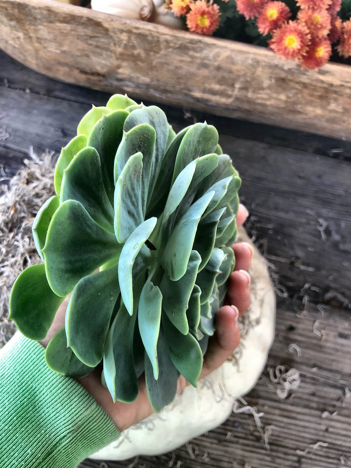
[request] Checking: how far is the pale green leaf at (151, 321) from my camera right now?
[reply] approx. 24.7cm
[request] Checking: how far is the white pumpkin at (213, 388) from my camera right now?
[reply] approx. 42.6cm
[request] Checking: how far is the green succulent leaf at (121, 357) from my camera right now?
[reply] approx. 27.9cm
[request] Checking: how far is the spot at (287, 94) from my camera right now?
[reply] approx. 46.8cm
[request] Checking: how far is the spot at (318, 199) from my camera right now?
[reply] approx. 52.1cm
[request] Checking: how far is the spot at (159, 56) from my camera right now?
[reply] approx. 45.7cm
